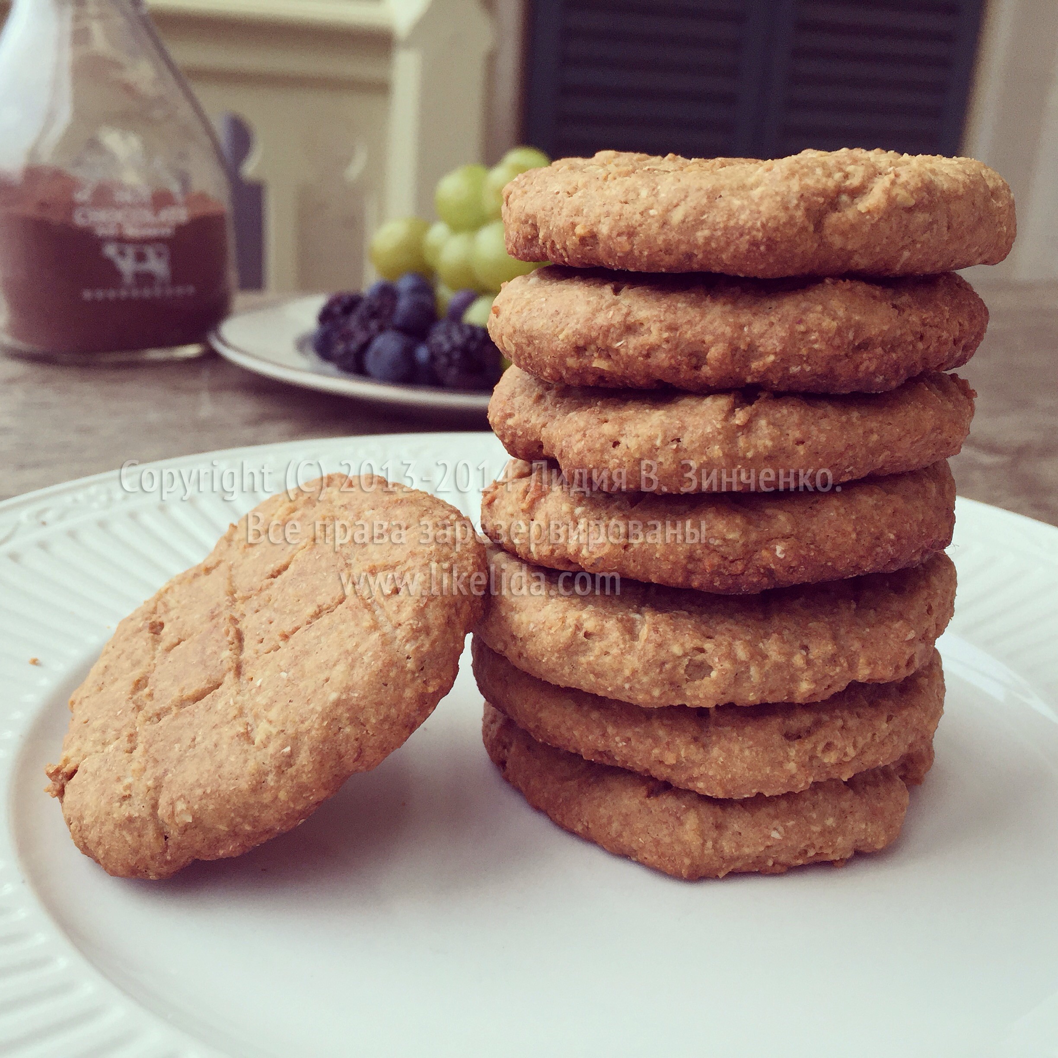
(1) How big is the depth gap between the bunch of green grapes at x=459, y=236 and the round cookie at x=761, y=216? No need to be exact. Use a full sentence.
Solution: In this image, the bunch of green grapes at x=459, y=236 is behind the round cookie at x=761, y=216 by roughly 19 centimetres.
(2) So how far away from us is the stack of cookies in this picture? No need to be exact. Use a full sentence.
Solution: The distance between the camera and the stack of cookies comes out to 25 centimetres.
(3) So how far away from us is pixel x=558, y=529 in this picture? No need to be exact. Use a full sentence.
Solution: The distance between the lens and pixel x=558, y=529 is 26 centimetres.
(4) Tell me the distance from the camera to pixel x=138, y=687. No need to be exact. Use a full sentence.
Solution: In camera coordinates, pixel x=138, y=687 has a depth of 26 centimetres.
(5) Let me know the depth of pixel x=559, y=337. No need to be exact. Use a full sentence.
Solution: The distance from the camera to pixel x=559, y=337 is 25 centimetres.
